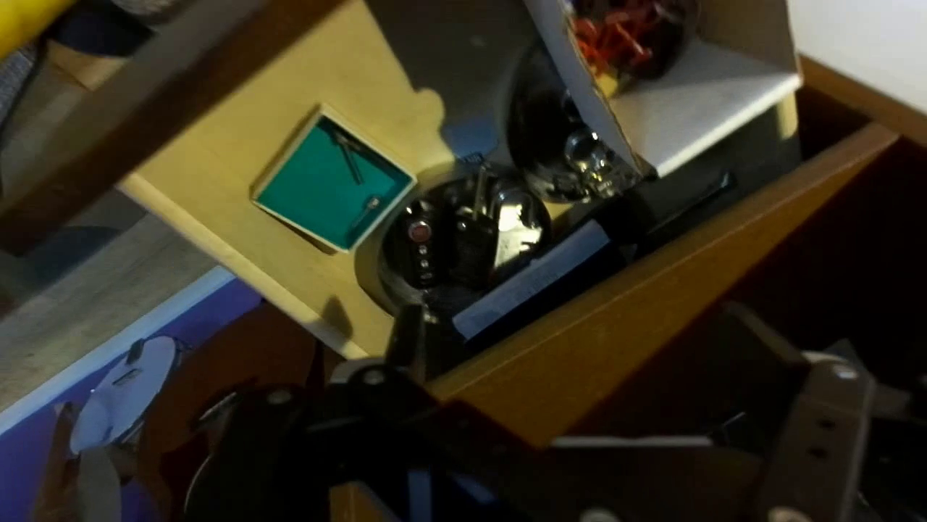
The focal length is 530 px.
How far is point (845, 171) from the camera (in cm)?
26.5
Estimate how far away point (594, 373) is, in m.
0.323
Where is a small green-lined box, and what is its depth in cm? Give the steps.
Location: (333, 184)
Endpoints: (299, 230), (367, 142)
Span in the image = √((367 − 299)² + (230 − 142)²) = 111 px
Real span ≈ 7.1 cm
Distance = focal length × real span ÷ span in the image = 530 × 7.1 ÷ 111 = 33.9 cm
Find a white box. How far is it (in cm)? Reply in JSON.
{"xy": [703, 109], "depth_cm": 26.8}
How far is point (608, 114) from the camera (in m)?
0.252
